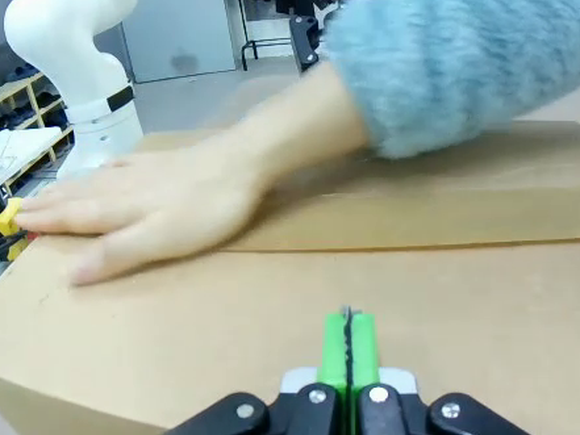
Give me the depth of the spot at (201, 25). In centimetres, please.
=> approx. 379.5 centimetres
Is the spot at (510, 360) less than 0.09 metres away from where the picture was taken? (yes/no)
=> no
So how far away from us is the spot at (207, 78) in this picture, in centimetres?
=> approx. 396.9 centimetres
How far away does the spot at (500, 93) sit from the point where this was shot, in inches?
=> approx. 8.3 inches
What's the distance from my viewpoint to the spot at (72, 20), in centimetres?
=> approx. 55.4 centimetres
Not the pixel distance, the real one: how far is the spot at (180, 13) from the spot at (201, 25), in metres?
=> approx. 0.218 metres
